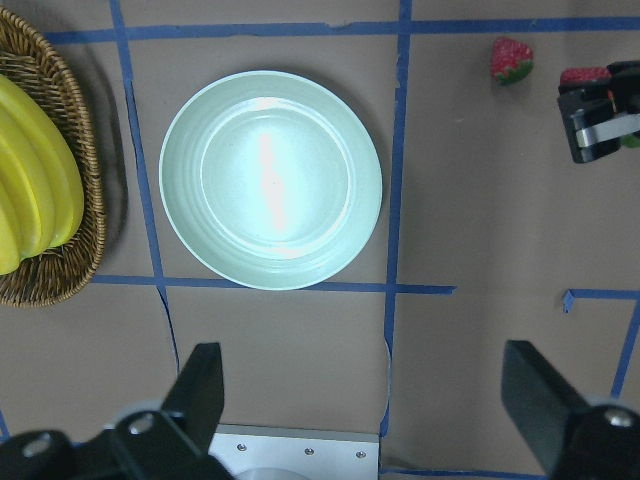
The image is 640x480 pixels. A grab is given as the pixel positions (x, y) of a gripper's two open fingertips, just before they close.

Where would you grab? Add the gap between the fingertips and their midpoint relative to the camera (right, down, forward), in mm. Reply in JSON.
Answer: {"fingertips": [[499, 98], [517, 24]], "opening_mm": 55, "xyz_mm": [143, -140, 370]}

